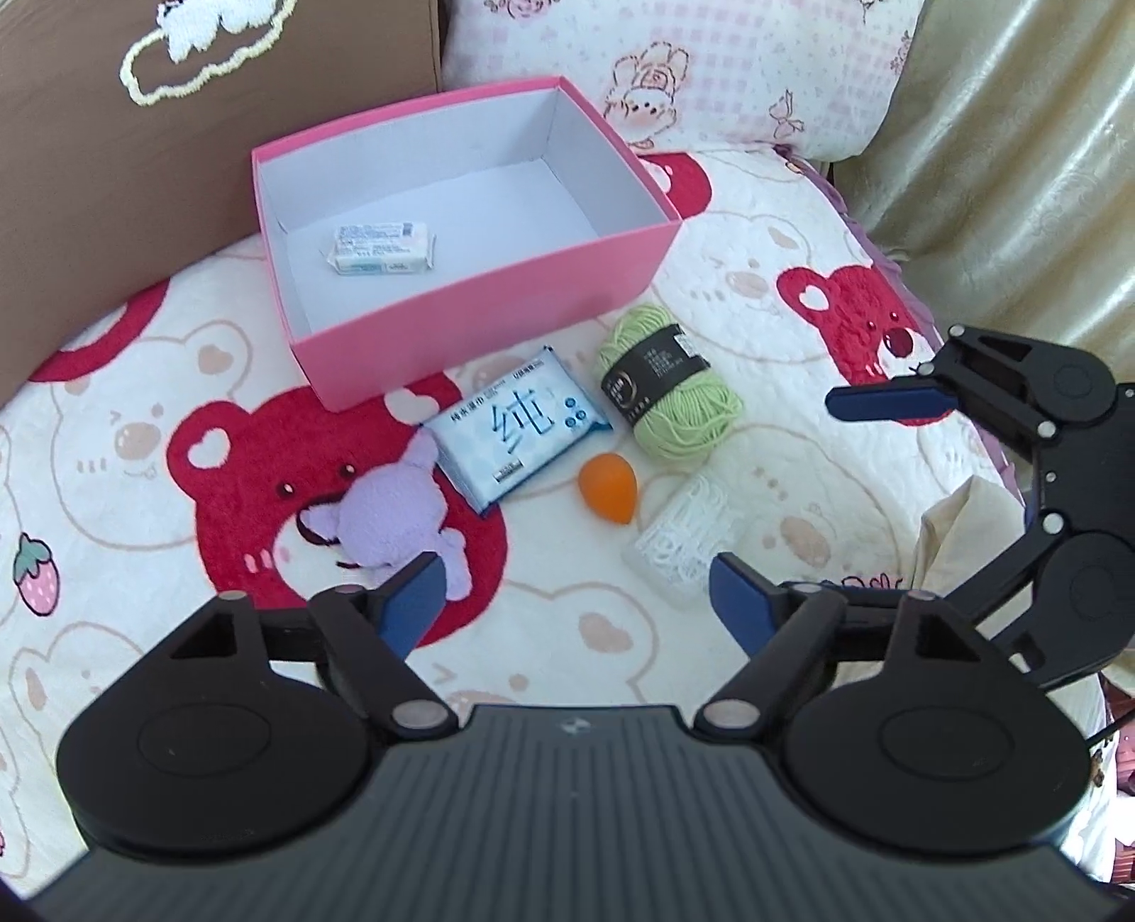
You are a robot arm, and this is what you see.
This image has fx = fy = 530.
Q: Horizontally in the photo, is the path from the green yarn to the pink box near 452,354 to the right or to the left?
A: left
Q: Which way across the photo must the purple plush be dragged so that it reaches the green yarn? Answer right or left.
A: right
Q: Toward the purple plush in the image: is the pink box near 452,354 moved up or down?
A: down
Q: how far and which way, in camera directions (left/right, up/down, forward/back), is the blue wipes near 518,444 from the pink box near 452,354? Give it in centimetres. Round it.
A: 5 cm to the right, 7 cm down and 1 cm back
